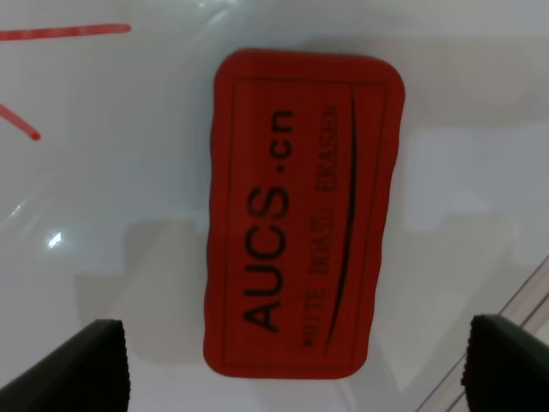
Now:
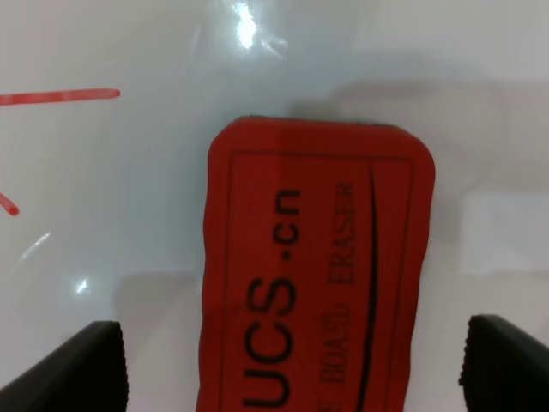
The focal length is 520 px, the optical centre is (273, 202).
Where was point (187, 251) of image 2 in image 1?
[192, 170]
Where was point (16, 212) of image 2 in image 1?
[37, 137]
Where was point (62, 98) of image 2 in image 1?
[78, 32]
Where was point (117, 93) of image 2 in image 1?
[128, 28]
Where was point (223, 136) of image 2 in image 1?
[226, 65]
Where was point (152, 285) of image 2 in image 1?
[163, 199]
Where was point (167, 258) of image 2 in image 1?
[176, 176]
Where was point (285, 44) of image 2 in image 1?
out of view
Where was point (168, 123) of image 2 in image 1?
[174, 55]
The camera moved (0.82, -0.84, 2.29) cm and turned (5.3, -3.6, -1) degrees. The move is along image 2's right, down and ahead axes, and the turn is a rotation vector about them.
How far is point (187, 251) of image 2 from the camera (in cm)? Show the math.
Match in image 1: (192, 170)
Lens distortion: small
Without the rotation = (192, 170) rotated by (-5.3, 3.6, 1) degrees = (225, 217)
Shift in x = 225 - 187 = 38 px
Pixels from centre = 225 - 273 = -48 px
Depth = (focal length * move right - pixels from centre * move ahead) / shift = (520 * 0.82 - (-48) * 2.29) / 38 = (426.4 - (-109.92)) / 38 = 536.32 / 38 = 14.1 cm
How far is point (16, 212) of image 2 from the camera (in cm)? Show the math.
Match in image 1: (37, 137)
Lens distortion: small
Without the rotation = (37, 137) rotated by (-5.3, 3.6, 1) degrees = (78, 183)
Shift in x = 78 - 16 = 62 px
Pixels from centre = 78 - 273 = -195 px
Depth = (focal length * move right - pixels from centre * move ahead) / shift = (520 * 0.82 - (-195) * 2.29) / 62 = (426.4 - (-446.55)) / 62 = 872.95 / 62 = 14.1 cm
